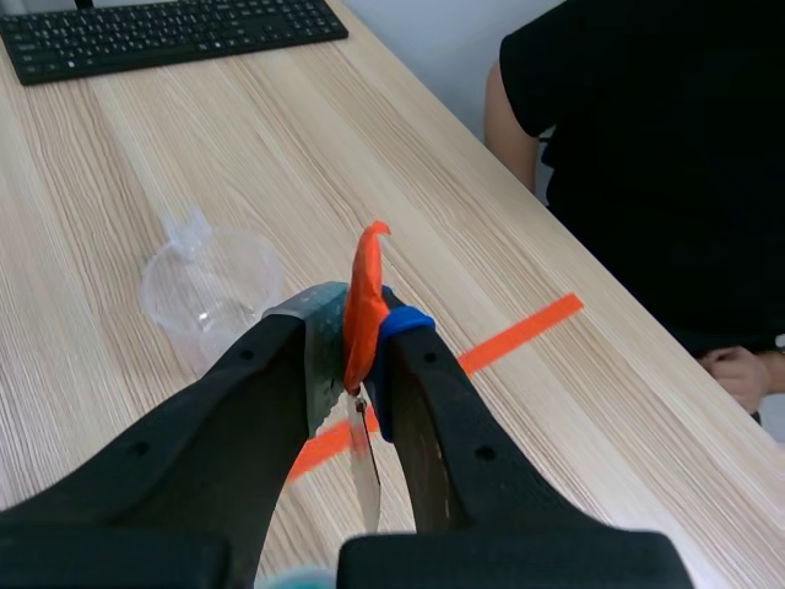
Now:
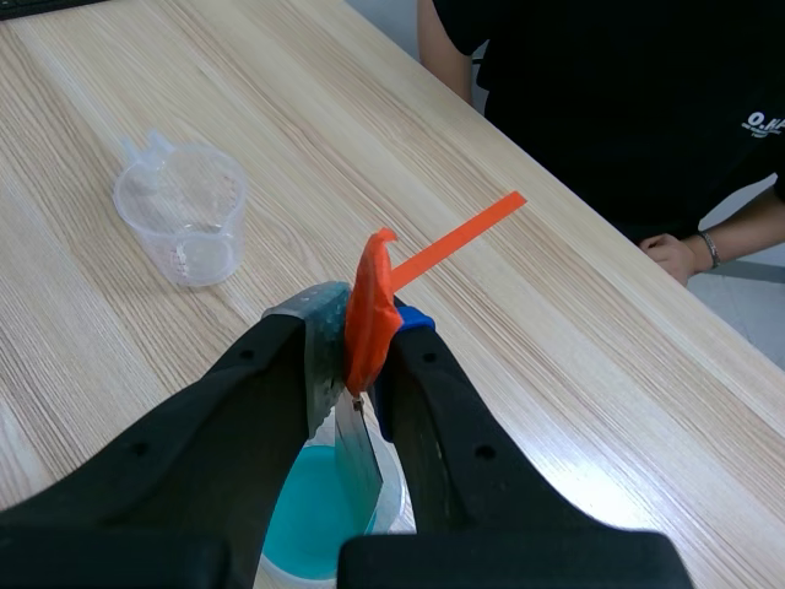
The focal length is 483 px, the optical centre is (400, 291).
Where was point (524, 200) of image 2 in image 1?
[580, 305]
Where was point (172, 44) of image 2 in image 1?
[236, 109]
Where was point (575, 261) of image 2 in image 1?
[633, 383]
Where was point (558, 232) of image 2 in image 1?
[617, 345]
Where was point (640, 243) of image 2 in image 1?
[707, 355]
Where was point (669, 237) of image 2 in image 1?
[742, 350]
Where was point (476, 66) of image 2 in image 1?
[542, 145]
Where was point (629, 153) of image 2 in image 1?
[704, 258]
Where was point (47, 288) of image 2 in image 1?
[68, 361]
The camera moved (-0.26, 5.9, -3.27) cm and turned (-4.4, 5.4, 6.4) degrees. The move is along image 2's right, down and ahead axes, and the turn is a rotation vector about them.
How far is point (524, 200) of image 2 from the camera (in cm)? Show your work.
In image 1: (580, 305)
Lens distortion: small
With the camera's turn undone = (580, 305) rotated by (4.4, -5.4, -6.4) degrees = (529, 251)
Shift in y = 251 − 200 = 51 px
Pixels from centre = 251 − 291 = -40 px
Depth = (focal length × move down − pixels from centre × move ahead) ÷ shift = (483 × 5.9 − (-40) × (-3.27)) ÷ 51 = (2849.7 − 130.8) ÷ 51 = 2718.9 ÷ 51 = 53.3 cm
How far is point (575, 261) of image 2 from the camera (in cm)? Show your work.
In image 1: (633, 383)
Lens distortion: small
With the camera's turn undone = (633, 383) rotated by (4.4, -5.4, -6.4) degrees = (584, 320)
Shift in y = 320 − 261 = 59 px
Pixels from centre = 320 − 291 = 29 px
Depth = (focal length × move down − pixels from centre × move ahead) ÷ shift = (483 × 5.9 − 29 × (-3.27)) ÷ 59 = (2849.7 − (-94.83)) ÷ 59 = 2944.53 ÷ 59 = 49.9 cm
